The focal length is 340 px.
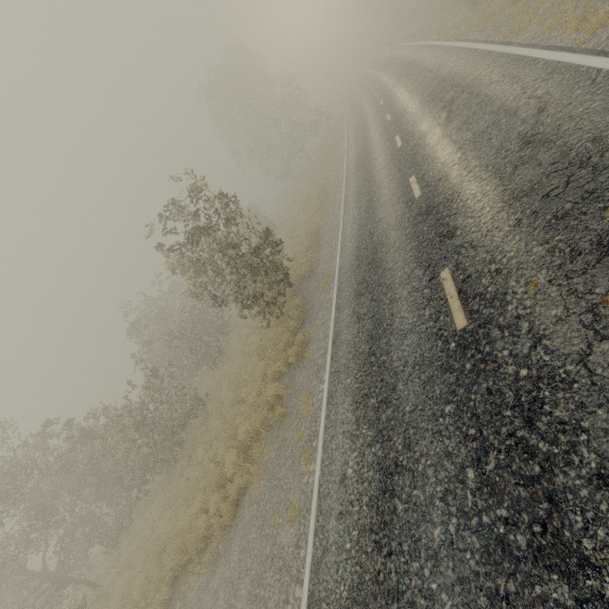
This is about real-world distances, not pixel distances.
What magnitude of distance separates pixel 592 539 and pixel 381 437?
113 inches

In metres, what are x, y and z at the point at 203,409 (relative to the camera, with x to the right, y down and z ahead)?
(-5.19, 5.45, 17.54)

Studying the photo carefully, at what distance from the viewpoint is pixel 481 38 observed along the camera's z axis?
11.9 metres

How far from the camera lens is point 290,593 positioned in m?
5.33

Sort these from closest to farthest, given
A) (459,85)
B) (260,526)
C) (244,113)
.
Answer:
(260,526)
(459,85)
(244,113)

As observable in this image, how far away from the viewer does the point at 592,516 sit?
2.53 m

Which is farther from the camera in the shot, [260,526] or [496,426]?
[260,526]

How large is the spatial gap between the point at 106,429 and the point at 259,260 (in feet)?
39.7

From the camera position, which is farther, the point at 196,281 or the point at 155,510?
the point at 155,510

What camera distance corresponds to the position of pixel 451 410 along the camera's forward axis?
4230 mm

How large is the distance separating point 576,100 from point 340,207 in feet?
37.6

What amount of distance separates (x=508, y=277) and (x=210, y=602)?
368 inches

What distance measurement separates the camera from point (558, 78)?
6.37 metres

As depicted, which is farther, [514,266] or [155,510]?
[155,510]

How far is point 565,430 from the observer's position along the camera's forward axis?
9.87 ft

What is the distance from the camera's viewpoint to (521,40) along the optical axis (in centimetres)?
902

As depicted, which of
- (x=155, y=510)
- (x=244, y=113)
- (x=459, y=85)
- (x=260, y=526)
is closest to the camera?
(x=260, y=526)

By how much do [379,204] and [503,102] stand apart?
13.7 ft

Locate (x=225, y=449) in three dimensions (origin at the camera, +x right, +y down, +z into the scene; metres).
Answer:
(-2.53, 4.67, 10.90)

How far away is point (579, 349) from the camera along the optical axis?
330cm

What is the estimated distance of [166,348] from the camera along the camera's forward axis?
22.4m
